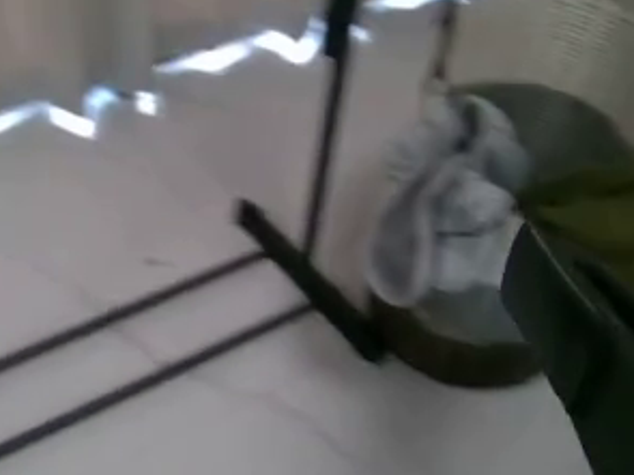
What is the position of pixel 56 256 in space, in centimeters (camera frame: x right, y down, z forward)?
(-46.3, 3.4, 119.1)

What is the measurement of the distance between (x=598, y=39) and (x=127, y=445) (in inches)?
35.66

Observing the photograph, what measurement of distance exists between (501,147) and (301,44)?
1140mm

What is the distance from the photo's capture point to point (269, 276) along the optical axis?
1220 mm

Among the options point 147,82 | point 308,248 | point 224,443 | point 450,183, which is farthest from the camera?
point 147,82

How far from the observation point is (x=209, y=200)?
1.354 metres

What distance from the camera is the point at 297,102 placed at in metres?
1.649

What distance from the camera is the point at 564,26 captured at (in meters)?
1.136

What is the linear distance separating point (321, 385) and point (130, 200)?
53.8 centimetres

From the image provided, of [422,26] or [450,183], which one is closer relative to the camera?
[450,183]

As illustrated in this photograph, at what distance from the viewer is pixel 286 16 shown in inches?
69.49

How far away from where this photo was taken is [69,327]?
1.077 metres

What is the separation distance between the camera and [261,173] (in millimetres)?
1436

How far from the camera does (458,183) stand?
0.741 metres

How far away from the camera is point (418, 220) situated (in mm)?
750

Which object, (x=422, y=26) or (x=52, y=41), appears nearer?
(x=52, y=41)

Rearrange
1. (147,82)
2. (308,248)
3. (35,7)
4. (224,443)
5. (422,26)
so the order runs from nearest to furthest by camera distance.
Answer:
(224,443)
(308,248)
(35,7)
(147,82)
(422,26)

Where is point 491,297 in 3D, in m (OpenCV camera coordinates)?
(0.204, 0.073, 0.883)

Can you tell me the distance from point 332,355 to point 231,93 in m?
0.777

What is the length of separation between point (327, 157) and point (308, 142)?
0.497 m

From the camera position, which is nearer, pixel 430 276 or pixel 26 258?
pixel 430 276

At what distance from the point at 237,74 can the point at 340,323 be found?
32.09 inches

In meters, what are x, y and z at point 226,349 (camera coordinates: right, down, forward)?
(-0.142, 0.178, 1.094)
